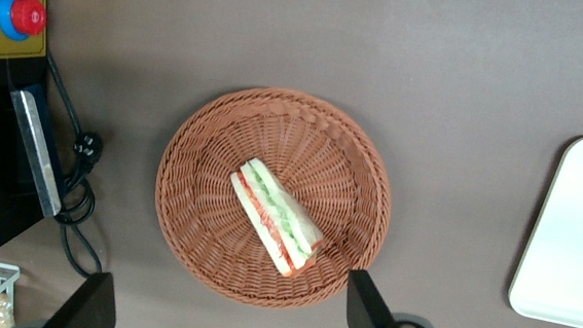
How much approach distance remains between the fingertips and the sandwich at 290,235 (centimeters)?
26.8 centimeters.
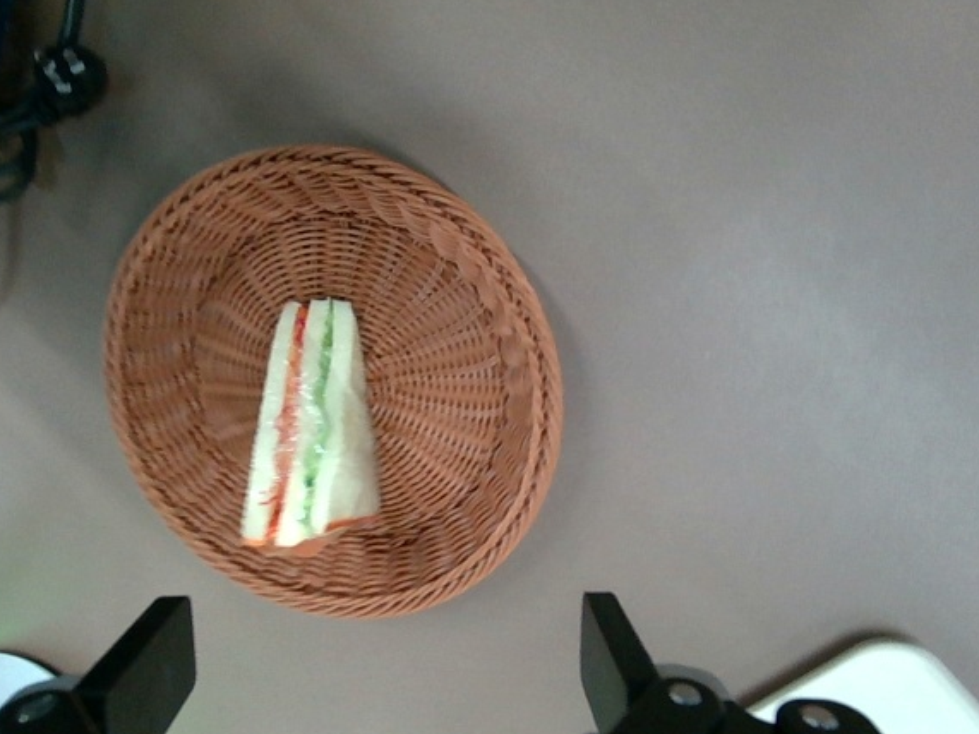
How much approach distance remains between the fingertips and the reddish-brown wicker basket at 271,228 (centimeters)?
27.7 centimeters.
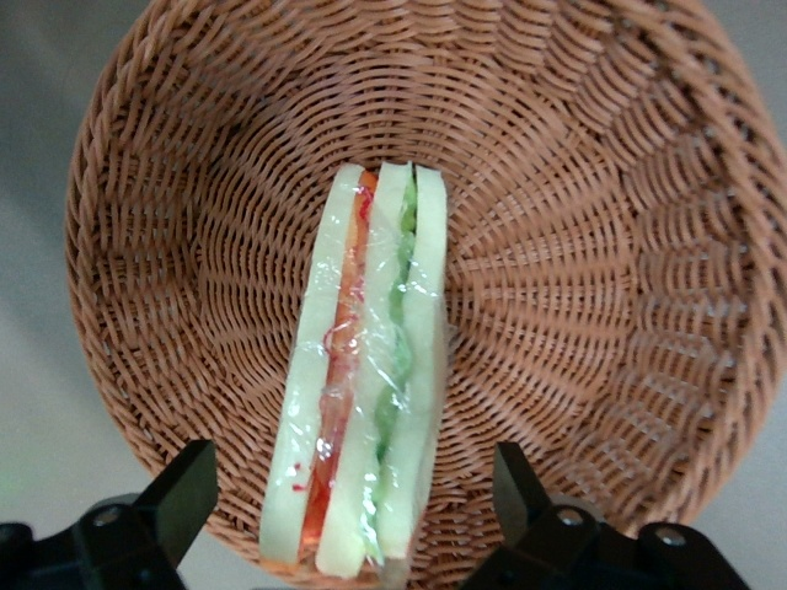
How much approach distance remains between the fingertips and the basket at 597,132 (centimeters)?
5.0 centimeters.
